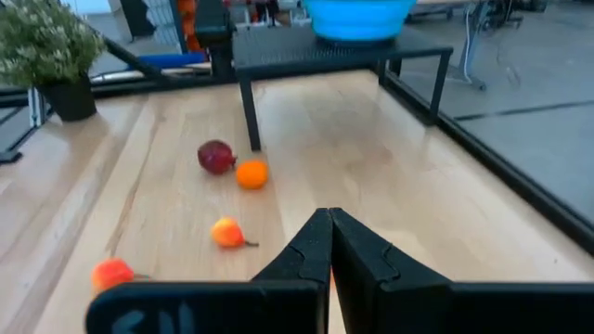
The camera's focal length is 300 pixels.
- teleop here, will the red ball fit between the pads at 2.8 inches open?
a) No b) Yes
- b) Yes
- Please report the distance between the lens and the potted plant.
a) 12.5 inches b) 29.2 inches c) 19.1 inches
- c) 19.1 inches
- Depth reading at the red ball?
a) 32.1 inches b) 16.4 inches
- b) 16.4 inches
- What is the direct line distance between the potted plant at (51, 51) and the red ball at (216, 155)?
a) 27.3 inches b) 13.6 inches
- b) 13.6 inches
